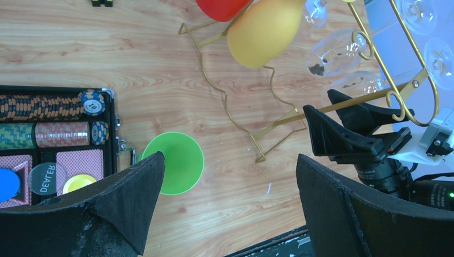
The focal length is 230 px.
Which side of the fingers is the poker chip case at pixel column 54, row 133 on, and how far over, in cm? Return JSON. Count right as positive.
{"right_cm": -27.1}
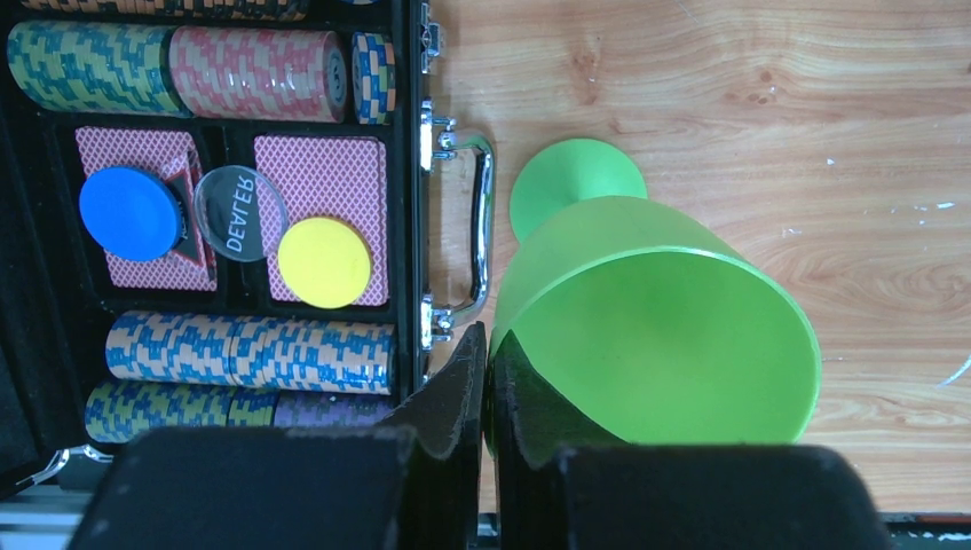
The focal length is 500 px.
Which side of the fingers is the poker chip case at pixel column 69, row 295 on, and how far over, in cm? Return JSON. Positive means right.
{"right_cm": -23.1}
